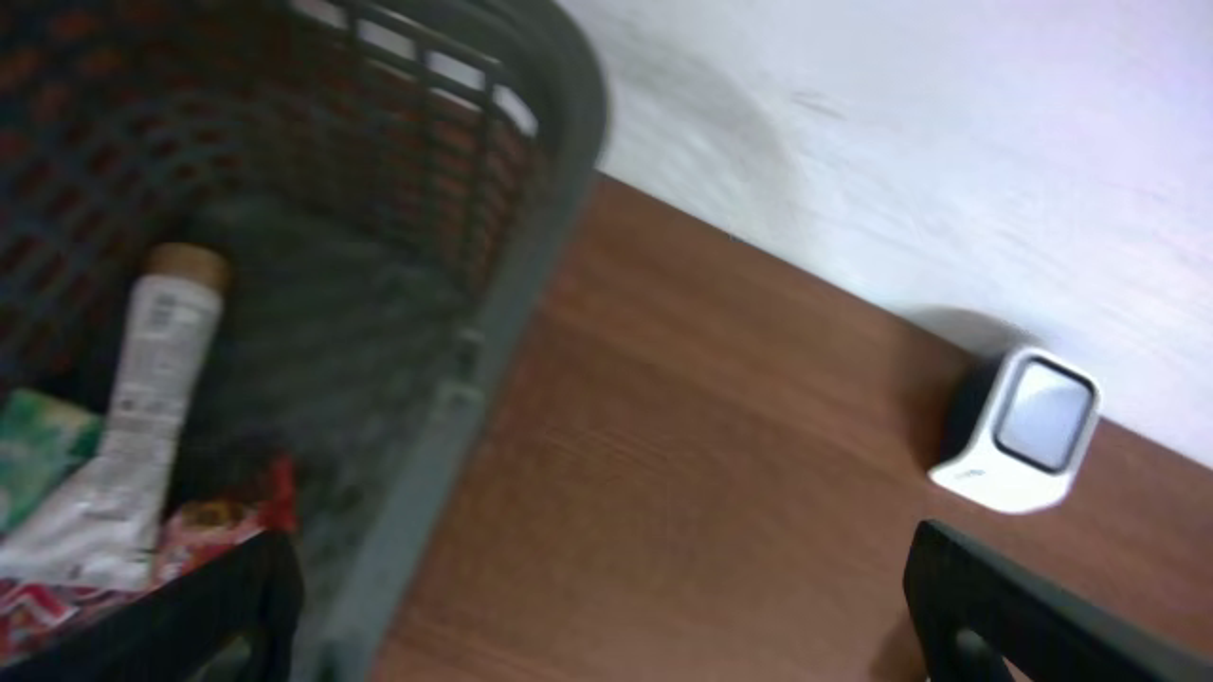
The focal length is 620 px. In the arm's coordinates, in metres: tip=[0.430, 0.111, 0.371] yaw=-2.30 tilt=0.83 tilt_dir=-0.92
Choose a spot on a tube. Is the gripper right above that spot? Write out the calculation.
Tube: pixel (82, 546)
Spot straight below the gripper: (496, 567)
Offset right in the image ≈ -0.233 m
Offset up in the image ≈ 0.007 m
Image right, in the arm's axes = (cos(yaw), sin(yaw)) = (cos(-2.30), sin(-2.30)) = (-0.666, -0.746)
Image up, in the arm's axes = (-sin(yaw), cos(yaw)) = (0.746, -0.666)
Move = offset right × image right + offset up × image up = -0.233 × (-0.666, -0.746) + 0.007 × (0.746, -0.666) = (0.160, 0.169) m
Goal = tip + move = (0.430, 0.111) + (0.160, 0.169) = (0.590, 0.280) m
Length of the move = √(0.160² + 0.169²) = 0.233 m
Lined up (within 0.02 m)? 0.233 ≥ 0.02, so no
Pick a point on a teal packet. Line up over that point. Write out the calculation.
Teal packet: pixel (48, 429)
Spot straight below the gripper: (496, 567)
Offset right in the image ≈ -0.262 m
Offset up in the image ≈ 0.070 m
Image right, in the arm's axes = (cos(yaw), sin(yaw)) = (cos(-2.30), sin(-2.30)) = (-0.666, -0.746)
Image up, in the arm's axes = (-sin(yaw), cos(yaw)) = (0.746, -0.666)
Move = offset right × image right + offset up × image up = -0.262 × (-0.666, -0.746) + 0.070 × (0.746, -0.666) = (0.227, 0.149) m
Goal = tip + move = (0.430, 0.111) + (0.227, 0.149) = (0.657, 0.260) m
Length of the move = √(0.227² + 0.149²) = 0.272 m
Lined up already (within 0.02 m)? 0.272 ≥ 0.02, so no
